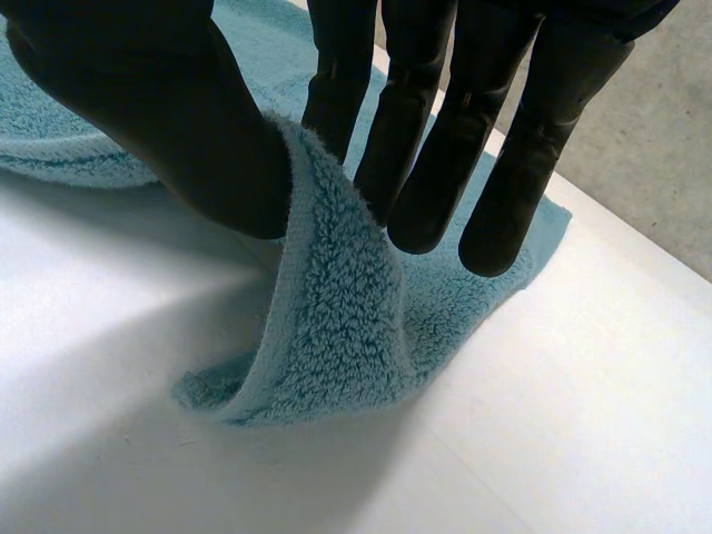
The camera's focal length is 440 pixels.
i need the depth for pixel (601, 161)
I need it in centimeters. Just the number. 57.6
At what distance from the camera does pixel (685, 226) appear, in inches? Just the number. 21.5
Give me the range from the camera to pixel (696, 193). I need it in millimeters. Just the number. 530
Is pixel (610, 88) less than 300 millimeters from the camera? No.
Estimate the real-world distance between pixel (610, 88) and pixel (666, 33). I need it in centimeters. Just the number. 7.5
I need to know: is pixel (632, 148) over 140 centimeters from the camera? No.
